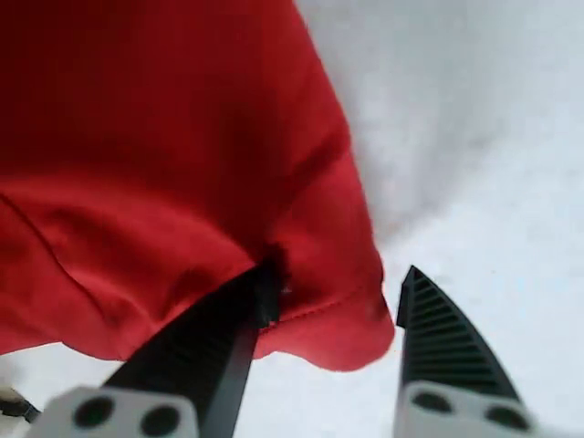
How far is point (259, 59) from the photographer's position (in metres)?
0.12

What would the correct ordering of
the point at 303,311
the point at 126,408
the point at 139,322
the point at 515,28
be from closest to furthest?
the point at 126,408 → the point at 515,28 → the point at 303,311 → the point at 139,322

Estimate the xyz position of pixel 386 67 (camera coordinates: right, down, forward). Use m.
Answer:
(0.024, -0.043, 0.116)

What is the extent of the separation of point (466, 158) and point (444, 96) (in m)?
0.02

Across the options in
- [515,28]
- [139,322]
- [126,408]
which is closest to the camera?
[126,408]

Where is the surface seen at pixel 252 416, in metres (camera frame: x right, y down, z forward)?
(-0.024, 0.097, 0.204)

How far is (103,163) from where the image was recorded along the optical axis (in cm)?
13.6

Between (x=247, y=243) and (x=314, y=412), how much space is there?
0.10 m

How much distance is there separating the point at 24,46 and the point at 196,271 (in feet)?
0.30

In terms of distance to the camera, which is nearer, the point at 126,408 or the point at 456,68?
the point at 126,408

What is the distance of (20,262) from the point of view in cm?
16.0

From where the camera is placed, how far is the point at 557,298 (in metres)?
0.14

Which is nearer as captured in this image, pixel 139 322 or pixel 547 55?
pixel 547 55

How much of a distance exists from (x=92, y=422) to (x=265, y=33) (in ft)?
0.32

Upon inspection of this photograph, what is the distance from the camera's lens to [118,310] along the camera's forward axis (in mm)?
167

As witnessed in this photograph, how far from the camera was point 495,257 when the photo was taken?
140mm

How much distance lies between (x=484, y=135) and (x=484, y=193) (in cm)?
1.9

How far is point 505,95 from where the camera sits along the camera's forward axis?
4.54 inches

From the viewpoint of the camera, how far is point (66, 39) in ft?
0.41

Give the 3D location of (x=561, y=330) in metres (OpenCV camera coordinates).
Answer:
(0.094, 0.041, 0.150)

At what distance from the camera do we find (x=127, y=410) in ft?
0.23

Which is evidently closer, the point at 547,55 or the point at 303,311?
the point at 547,55

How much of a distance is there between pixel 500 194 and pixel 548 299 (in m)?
0.05
